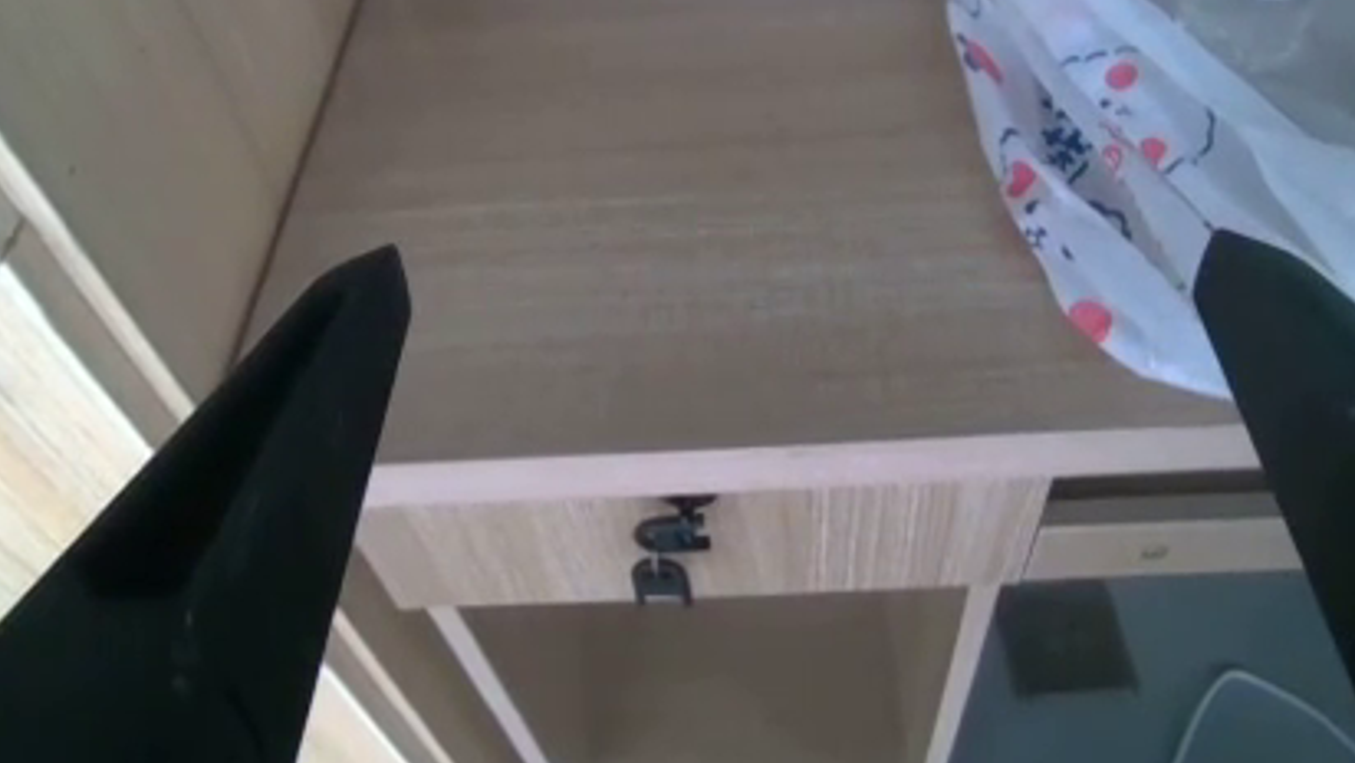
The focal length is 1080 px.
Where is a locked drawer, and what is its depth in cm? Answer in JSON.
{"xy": [912, 534], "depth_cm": 44.6}
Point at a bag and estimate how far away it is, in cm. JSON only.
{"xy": [1175, 106], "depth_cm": 35.1}
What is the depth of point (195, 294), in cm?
38.9
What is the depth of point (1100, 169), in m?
0.38
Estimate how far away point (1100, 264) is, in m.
0.37
